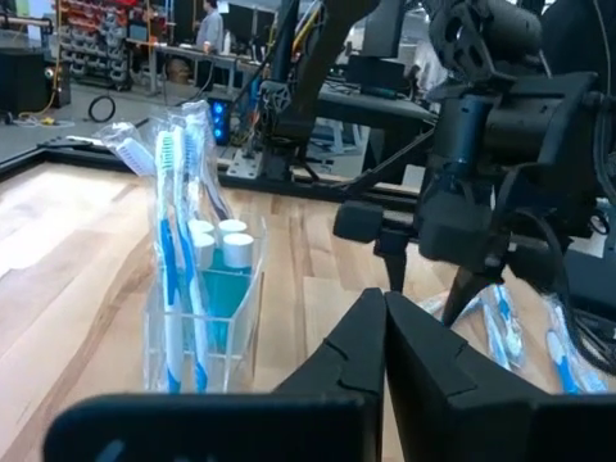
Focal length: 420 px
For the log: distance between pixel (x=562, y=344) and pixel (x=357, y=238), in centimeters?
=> 26 cm
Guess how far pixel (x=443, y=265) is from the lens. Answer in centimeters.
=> 56 cm
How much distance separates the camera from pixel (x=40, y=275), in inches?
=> 16 in
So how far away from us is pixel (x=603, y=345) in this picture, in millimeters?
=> 413 mm
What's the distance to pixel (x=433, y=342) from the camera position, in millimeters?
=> 74 mm
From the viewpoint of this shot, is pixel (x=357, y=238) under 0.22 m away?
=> Nope
